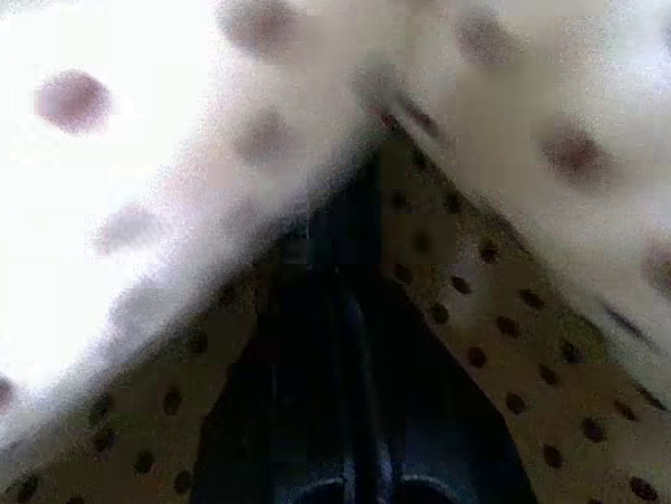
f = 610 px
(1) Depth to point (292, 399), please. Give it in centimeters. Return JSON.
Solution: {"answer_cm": 6.6}
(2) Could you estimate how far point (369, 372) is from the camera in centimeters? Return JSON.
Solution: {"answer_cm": 6.8}
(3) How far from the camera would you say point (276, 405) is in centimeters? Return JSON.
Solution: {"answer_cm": 6.6}
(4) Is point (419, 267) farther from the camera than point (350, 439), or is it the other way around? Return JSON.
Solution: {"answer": "point (419, 267)"}
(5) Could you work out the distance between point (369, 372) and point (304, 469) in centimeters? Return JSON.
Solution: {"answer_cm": 1.3}
